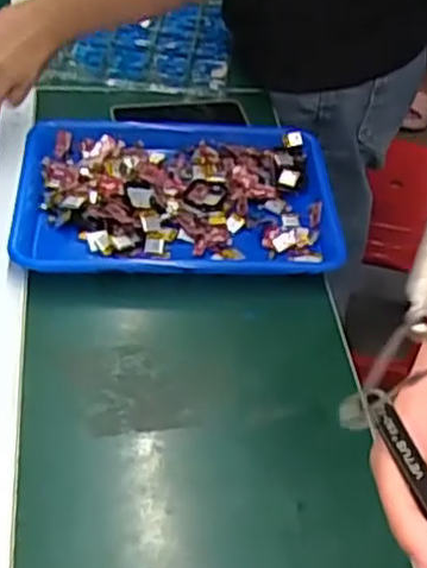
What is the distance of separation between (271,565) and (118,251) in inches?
14.52

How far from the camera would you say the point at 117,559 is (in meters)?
0.556

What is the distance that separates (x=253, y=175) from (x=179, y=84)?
0.239m

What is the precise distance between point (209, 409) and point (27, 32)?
0.440 m

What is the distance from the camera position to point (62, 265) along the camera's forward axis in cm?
76.3

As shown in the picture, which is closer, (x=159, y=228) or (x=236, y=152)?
(x=159, y=228)

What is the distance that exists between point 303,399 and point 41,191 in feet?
1.245

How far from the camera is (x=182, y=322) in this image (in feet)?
2.432

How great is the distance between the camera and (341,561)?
55.6 centimetres

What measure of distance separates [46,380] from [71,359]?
3.2cm

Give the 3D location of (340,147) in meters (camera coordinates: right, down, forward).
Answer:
(0.161, -0.169, 1.009)

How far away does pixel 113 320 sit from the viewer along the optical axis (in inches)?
29.05

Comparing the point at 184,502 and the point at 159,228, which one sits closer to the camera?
the point at 184,502

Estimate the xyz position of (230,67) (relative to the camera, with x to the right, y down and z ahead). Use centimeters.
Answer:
(2.3, -27.9, 106.8)

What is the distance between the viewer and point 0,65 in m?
0.857

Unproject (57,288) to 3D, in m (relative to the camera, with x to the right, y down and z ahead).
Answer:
(-0.150, 0.006, 0.766)

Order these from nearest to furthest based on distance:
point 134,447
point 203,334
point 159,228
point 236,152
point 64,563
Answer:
1. point 64,563
2. point 134,447
3. point 203,334
4. point 159,228
5. point 236,152

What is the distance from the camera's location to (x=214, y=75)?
1.069 m

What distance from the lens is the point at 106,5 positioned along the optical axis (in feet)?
2.692

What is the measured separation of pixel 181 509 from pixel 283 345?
20.0cm

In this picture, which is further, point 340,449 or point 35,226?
point 35,226

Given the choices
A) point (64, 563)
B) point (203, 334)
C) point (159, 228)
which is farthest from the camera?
point (159, 228)

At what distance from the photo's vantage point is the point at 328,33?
1.164 m
